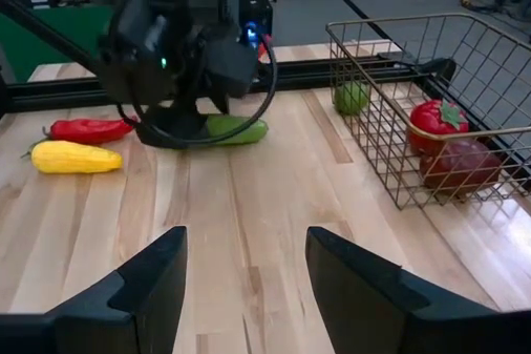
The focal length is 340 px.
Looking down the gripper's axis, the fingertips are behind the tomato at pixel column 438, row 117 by 33 centimeters.
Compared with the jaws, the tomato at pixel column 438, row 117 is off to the right.
